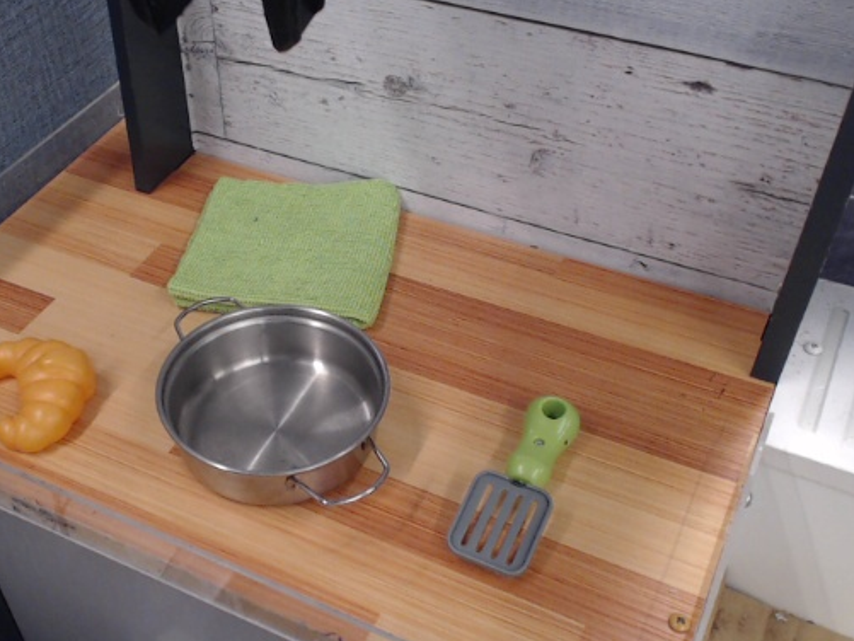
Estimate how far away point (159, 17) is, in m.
0.399
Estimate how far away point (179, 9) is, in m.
0.408
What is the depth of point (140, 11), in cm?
39.6
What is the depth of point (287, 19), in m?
0.364
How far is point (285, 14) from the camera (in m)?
0.363
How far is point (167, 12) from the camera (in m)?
0.403
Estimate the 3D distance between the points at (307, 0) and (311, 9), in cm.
0.4
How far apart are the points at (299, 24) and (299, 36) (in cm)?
0.5
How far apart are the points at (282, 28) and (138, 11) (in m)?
0.065
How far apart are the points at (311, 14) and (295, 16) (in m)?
0.021
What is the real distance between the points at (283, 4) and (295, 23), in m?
0.009
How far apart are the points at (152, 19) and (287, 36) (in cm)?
6.1
